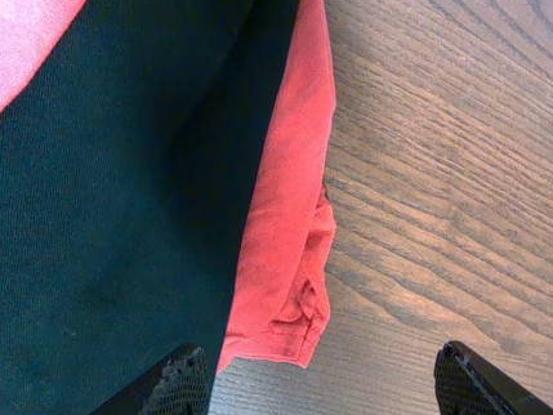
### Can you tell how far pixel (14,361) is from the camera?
approx. 18.6 cm

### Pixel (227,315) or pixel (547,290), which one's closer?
pixel (227,315)

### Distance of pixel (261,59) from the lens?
approx. 20.6 cm

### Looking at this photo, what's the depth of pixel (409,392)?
approx. 25.1 cm

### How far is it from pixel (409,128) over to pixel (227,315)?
approx. 15.2 cm

